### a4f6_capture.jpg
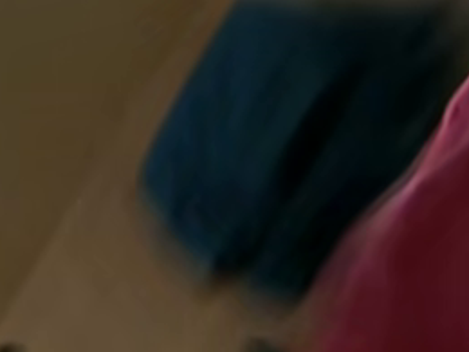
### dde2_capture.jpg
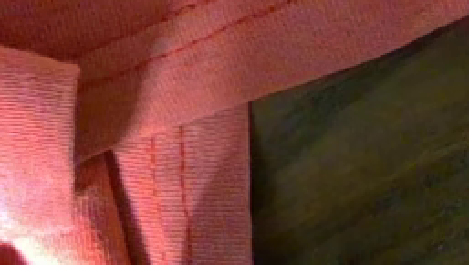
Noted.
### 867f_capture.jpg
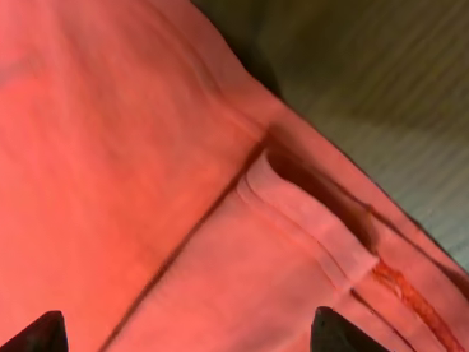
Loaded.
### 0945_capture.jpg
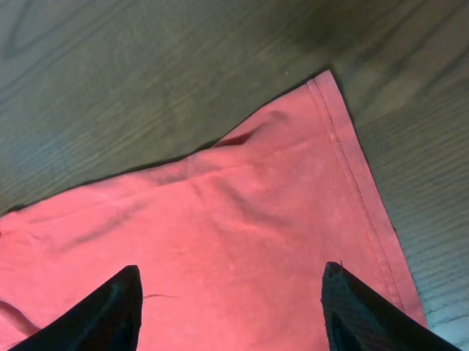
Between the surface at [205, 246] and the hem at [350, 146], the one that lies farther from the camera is the surface at [205, 246].
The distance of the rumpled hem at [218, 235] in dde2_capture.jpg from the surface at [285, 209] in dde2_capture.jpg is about 0.012m.
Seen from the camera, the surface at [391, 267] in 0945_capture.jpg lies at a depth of 0.226m.
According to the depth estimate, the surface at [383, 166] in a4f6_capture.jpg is 0.438m from the camera.
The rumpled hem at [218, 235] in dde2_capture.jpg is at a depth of 0.095m.
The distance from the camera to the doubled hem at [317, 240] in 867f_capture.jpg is 0.169m.
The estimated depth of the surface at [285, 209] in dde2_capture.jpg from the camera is 0.098m.
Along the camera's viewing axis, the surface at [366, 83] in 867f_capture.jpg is 0.153m out.
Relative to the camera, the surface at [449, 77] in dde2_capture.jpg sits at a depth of 0.083m.
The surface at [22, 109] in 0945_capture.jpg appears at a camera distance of 0.348m.
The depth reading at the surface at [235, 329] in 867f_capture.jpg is 0.190m.
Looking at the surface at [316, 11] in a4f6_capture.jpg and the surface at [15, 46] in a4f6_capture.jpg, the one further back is the surface at [15, 46] in a4f6_capture.jpg.
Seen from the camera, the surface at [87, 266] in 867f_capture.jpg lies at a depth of 0.215m.
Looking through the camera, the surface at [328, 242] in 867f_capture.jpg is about 0.168m away.
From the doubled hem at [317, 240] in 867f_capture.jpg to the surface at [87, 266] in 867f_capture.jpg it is 0.124m.
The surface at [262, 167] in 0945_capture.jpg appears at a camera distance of 0.254m.
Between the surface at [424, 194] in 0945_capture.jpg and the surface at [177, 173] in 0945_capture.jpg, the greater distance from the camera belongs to the surface at [177, 173] in 0945_capture.jpg.
